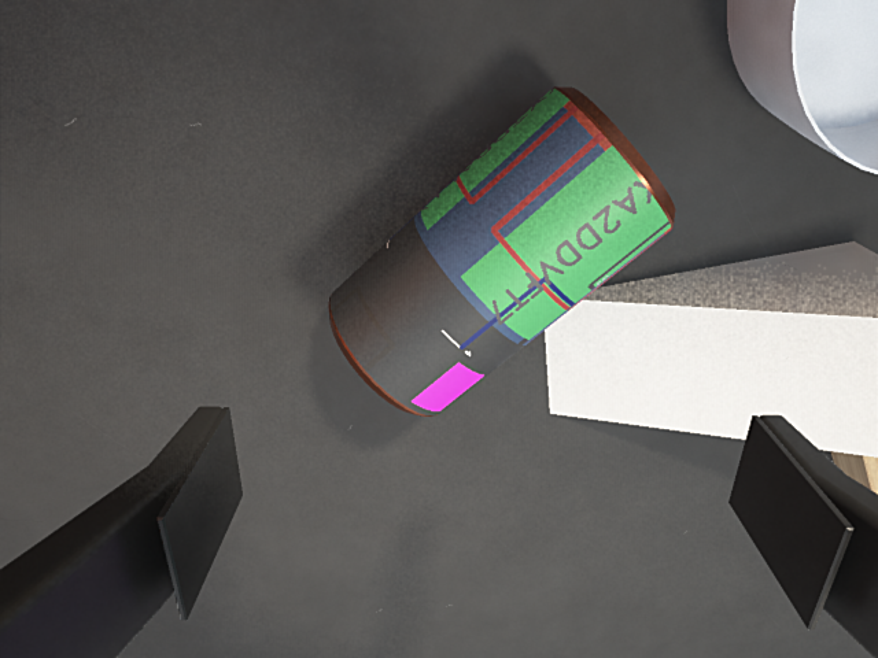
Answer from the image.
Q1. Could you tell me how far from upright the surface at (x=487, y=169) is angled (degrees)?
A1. 13

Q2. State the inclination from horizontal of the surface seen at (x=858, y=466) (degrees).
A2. 90

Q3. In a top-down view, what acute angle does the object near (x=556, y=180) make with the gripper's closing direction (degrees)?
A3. 43

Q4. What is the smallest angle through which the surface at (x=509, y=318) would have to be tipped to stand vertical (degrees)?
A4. 80

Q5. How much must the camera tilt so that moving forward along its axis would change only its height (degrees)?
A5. 31

